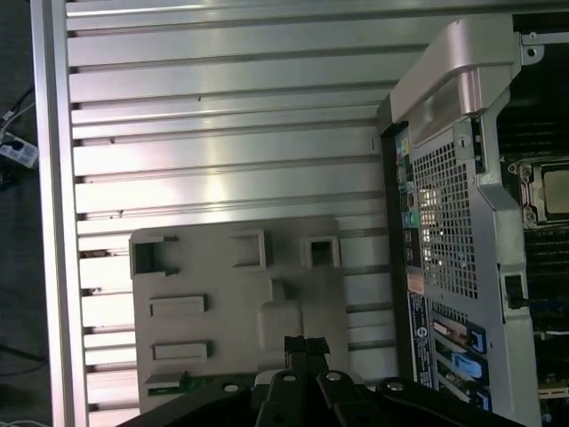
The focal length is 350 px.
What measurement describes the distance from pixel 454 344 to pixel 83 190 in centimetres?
39.3

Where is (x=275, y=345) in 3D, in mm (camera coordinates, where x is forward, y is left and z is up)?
(226, 5, -82)

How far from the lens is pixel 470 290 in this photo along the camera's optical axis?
240 millimetres

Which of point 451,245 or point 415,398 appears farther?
point 451,245

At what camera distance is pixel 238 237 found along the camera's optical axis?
36.5 centimetres

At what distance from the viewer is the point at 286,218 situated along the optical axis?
1.227 ft

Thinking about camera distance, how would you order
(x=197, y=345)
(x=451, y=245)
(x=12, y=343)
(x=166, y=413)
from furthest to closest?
1. (x=12, y=343)
2. (x=197, y=345)
3. (x=451, y=245)
4. (x=166, y=413)

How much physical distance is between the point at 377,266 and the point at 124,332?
0.902 feet

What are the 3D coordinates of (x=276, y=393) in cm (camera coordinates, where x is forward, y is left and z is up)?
(9.9, 0.2, -4.9)

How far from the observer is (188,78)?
37.8 cm

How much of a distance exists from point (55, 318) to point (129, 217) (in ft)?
0.424

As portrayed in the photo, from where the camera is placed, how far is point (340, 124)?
1.248ft

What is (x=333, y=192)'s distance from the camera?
0.377m

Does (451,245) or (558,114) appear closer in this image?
(451,245)

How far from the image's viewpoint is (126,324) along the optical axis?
14.45 inches

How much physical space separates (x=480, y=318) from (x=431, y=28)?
1.044 ft

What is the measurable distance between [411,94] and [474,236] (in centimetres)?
12.4

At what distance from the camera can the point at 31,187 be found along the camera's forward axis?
3.898ft

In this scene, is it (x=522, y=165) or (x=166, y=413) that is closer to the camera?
(x=166, y=413)

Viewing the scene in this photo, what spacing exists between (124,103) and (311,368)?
1.165ft

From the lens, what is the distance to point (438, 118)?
26.6 centimetres

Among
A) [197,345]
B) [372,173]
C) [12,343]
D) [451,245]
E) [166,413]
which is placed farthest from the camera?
[12,343]

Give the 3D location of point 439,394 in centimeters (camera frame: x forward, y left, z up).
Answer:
(10.3, -4.6, -5.2)
